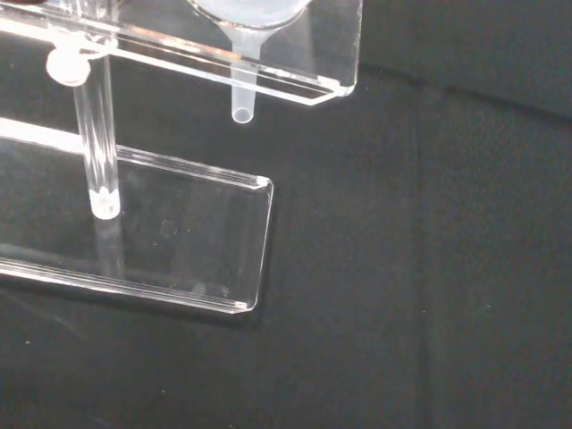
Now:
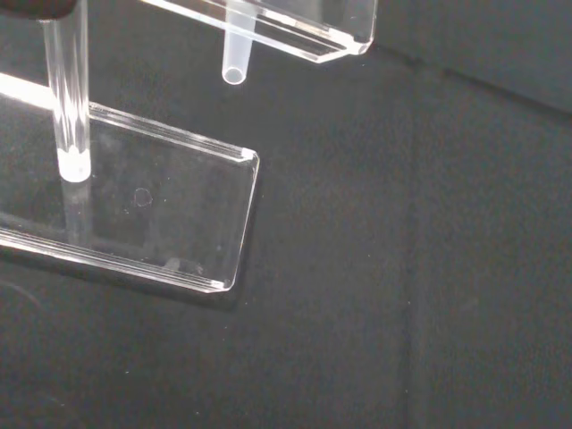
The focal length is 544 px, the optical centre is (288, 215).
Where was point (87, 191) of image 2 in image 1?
[117, 227]
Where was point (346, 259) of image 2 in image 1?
[360, 274]
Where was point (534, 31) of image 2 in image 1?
[533, 41]
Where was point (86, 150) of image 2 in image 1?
[115, 190]
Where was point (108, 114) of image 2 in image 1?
[133, 155]
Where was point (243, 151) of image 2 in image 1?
[258, 179]
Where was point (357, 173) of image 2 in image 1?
[366, 192]
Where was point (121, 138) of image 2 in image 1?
[145, 176]
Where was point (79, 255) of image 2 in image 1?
[114, 286]
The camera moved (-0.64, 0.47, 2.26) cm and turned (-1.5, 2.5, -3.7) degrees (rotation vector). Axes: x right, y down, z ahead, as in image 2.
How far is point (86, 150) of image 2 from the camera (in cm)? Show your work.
Same point in image 1: (115, 190)
Lens distortion: small
With the camera's turn undone = (115, 190) rotated by (1.5, -2.5, 3.7) degrees = (91, 163)
Parallax in y = 163 - 150 = 13 px
Pixels from centre = 163 - 215 = -52 px
Depth = (focal length * move down - pixels from centre * move ahead) / parallax = (544 * 0.47 - (-52) * 2.26) / 13 = (255.68 - (-117.52)) / 13 = 373.2 / 13 = 28.7 cm
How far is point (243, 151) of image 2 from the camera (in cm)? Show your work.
Same point in image 1: (258, 179)
Lens distortion: small
With the camera's turn undone = (258, 179) rotated by (1.5, -2.5, 3.7) degrees = (237, 162)
Parallax in y = 162 - 151 = 11 px
Pixels from centre = 162 - 215 = -53 px
Depth = (focal length * move down - pixels from centre * move ahead) / parallax = (544 * 0.47 - (-53) * 2.26) / 11 = (255.68 - (-119.78)) / 11 = 375.46 / 11 = 34.1 cm
